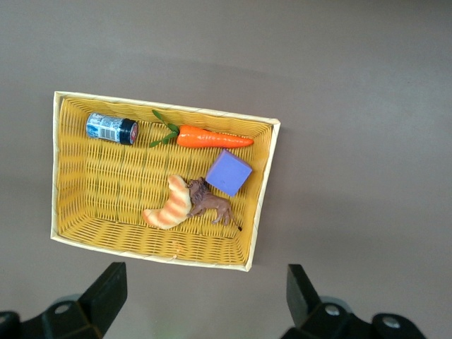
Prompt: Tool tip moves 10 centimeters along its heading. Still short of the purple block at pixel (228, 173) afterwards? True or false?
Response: true

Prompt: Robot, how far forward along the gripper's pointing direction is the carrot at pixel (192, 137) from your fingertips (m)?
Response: approximately 0.356 meters

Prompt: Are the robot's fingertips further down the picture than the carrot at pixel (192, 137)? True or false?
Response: true

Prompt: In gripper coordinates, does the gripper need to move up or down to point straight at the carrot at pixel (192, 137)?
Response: up

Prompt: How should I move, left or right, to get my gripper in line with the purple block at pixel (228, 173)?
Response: right

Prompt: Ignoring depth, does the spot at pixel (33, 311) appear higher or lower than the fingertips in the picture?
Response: lower

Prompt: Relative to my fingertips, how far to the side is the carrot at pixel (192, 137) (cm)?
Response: 5.1 centimeters left

